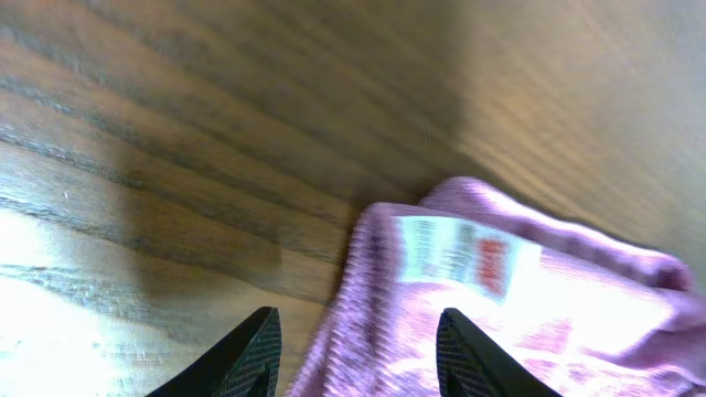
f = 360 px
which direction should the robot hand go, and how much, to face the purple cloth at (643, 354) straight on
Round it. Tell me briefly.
Approximately 19 centimeters to the right and 13 centimeters down.
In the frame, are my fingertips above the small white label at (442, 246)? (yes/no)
No.
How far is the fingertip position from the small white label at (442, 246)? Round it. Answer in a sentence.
Distance is 5 centimeters.
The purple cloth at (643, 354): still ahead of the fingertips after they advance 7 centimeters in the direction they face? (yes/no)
yes
